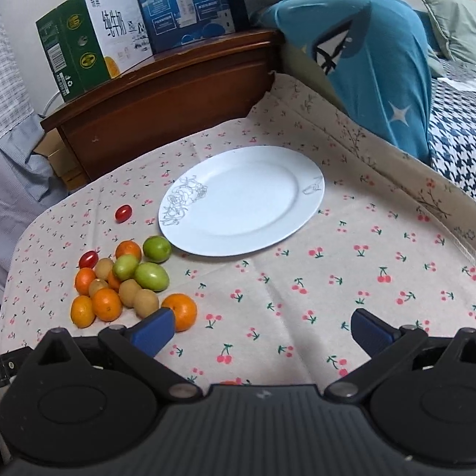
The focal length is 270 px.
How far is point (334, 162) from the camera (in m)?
0.341
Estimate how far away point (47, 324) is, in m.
0.256
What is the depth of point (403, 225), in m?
0.260
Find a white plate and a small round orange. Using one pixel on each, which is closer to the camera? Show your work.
White plate: at (245, 199), depth ≈ 32.9 cm
Small round orange: at (82, 314), depth ≈ 23.4 cm
Depths: 23.4 < 32.9
Closer: small round orange
